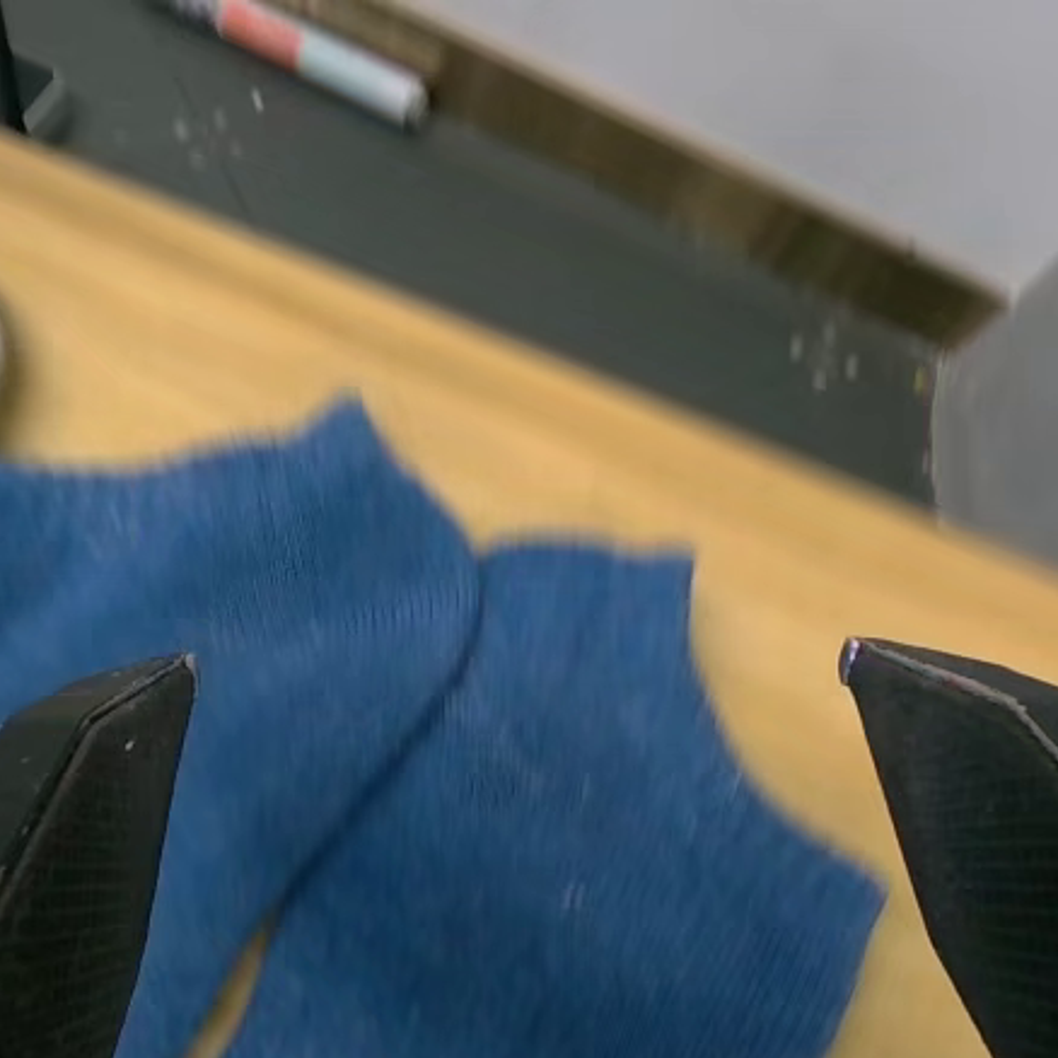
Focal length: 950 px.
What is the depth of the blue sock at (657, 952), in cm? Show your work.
True size ≈ 8.3 cm
Endpoints: (352, 823), (834, 1028)
Size in the image = √((834 − 352)² + (1028 − 823)²) = 524 px
Distance = focal length × true size ÷ size in the image = 950 × 8.3 ÷ 524 = 15.0 cm
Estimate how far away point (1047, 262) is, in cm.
91.2
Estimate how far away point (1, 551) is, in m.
0.16
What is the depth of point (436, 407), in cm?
18.9
